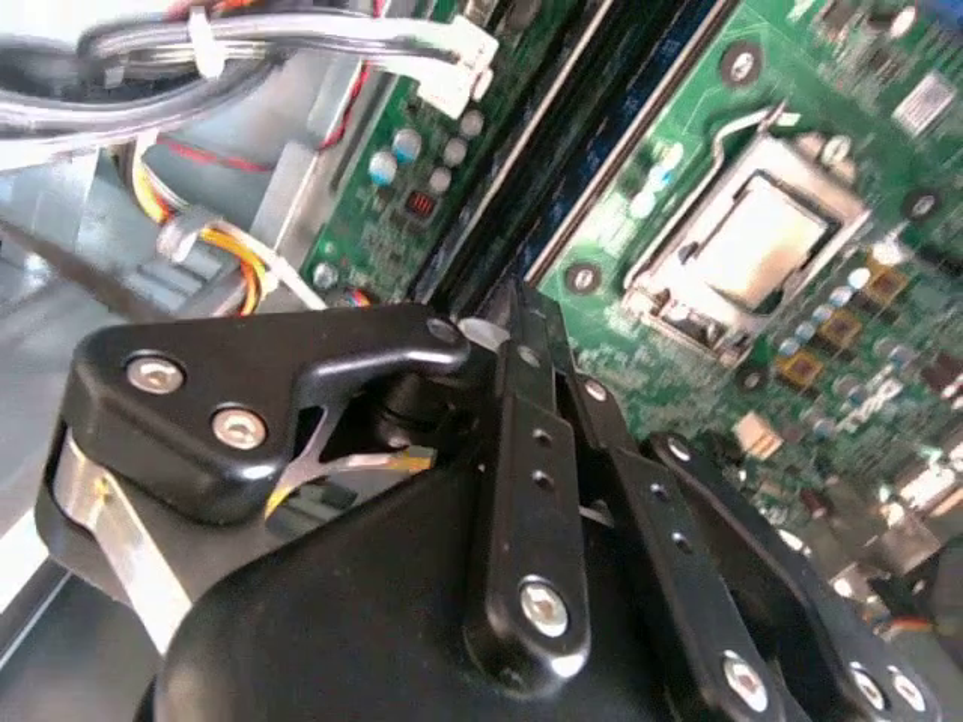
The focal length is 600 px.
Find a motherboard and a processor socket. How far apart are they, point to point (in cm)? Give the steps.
Motherboard: pixel (754, 269), depth ≈ 18.8 cm
Processor socket: pixel (774, 217), depth ≈ 18.0 cm
Difference in the image plane ≈ 1.5 cm
Depth difference = 18.8 − 18.0 = 0.8 cm
Straight-line distance = √(difference in the image plane² + depth difference²) = √(1.5² + 0.8²) = 1.7 cm
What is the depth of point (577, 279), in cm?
19.6
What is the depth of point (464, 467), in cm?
9.2
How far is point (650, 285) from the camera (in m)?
0.195
